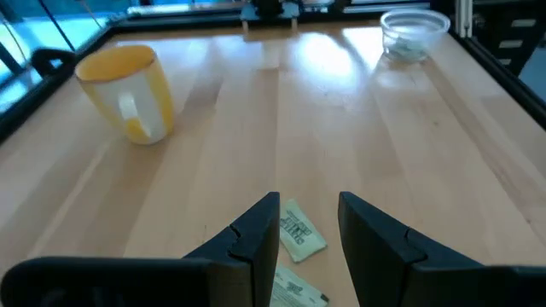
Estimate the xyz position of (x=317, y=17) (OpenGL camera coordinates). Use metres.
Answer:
(0.094, 0.307, -0.607)

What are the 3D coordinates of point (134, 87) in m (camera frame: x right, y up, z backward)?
(-0.148, 0.072, -0.289)

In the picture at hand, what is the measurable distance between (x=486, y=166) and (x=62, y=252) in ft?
1.473

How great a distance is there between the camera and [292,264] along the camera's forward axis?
242 millimetres

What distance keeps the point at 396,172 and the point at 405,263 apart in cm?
27.1

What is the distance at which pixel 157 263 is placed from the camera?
0.035 metres

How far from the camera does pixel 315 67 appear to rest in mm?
476

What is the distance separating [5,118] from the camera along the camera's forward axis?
39.6 centimetres

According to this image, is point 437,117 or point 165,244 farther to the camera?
point 437,117

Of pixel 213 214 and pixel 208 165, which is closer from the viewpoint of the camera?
pixel 213 214

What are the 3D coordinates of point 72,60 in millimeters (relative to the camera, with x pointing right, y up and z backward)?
(-384, 181, -518)

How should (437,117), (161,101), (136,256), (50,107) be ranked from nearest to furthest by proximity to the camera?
(136,256) < (161,101) < (437,117) < (50,107)

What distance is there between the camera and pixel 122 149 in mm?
358

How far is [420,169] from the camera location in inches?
12.13

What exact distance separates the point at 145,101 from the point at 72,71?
0.333 metres

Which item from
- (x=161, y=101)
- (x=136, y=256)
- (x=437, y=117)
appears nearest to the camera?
(x=136, y=256)

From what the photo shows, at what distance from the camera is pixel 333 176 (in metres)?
0.308

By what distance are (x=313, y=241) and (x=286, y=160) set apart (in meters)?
0.107

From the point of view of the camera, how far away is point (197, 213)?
0.284 metres

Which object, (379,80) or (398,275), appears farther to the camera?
(379,80)

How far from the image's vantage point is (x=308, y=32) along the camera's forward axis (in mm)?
580

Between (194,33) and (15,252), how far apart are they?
0.509 meters

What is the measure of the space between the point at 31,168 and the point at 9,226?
0.087m
